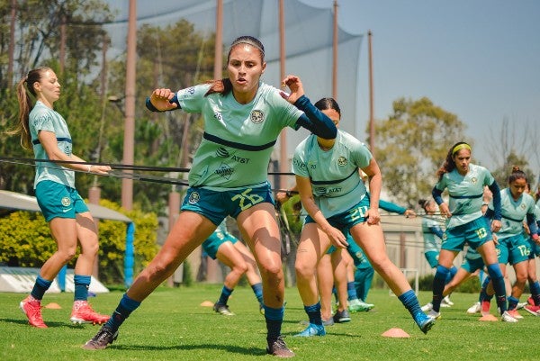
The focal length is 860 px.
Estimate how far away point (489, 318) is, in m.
11.02
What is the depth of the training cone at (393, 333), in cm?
773.8
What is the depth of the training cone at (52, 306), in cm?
1108.6
